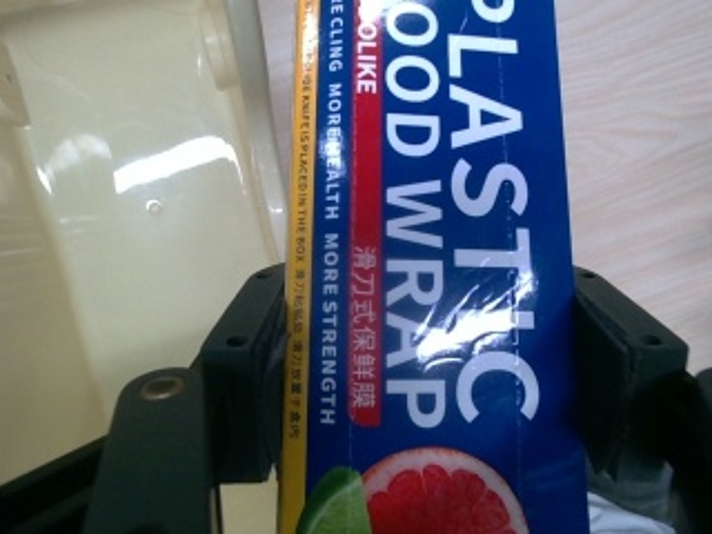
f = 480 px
viewer distance to the box @ (457, 223): 3.6 inches.
the point at (288, 52) vs the point at (499, 350) nearer: The point at (499, 350).
farther item, the point at (646, 359) vs the point at (345, 41): The point at (345, 41).
real distance the point at (288, 52) to the box @ (457, 223): 11.7 inches.
camera range to the point at (544, 243): 3.6 inches.
depth of the point at (417, 370): 3.4 inches.
